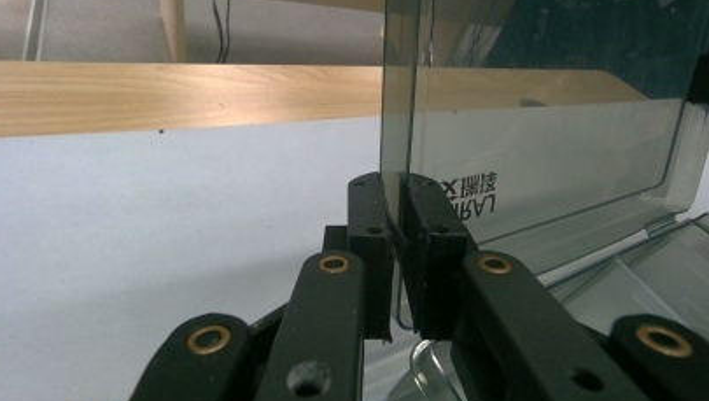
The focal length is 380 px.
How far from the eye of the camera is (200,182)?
172mm

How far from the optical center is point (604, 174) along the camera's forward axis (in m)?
0.194

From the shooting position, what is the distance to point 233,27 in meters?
1.799

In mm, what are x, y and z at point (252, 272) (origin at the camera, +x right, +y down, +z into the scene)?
(-40, 28, 148)

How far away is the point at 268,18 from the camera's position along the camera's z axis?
196.4cm

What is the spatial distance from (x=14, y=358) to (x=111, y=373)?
0.087 feet

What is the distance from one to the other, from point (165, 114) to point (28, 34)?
5.440 feet

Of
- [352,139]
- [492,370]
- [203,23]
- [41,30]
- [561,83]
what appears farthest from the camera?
[203,23]

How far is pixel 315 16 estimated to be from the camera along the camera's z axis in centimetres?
213.5

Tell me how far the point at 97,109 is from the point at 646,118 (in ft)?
0.988

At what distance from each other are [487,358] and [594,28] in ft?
0.554

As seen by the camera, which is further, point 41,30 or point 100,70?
point 41,30

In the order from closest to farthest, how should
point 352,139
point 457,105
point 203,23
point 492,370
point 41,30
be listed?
point 492,370 → point 457,105 → point 352,139 → point 41,30 → point 203,23

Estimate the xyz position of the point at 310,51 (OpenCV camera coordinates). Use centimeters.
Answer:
(-21.1, -71.5, 182.4)

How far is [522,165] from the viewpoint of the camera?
167 millimetres

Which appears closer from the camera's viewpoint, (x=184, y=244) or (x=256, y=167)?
(x=184, y=244)

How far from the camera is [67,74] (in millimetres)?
231

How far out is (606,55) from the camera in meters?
0.175

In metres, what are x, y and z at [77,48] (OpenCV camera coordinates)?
(-1.026, -0.565, 1.392)

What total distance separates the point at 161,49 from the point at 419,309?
176.1 centimetres

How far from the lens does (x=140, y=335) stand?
12.2cm

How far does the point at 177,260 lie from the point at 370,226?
0.307 feet

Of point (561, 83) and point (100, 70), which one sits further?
point (100, 70)
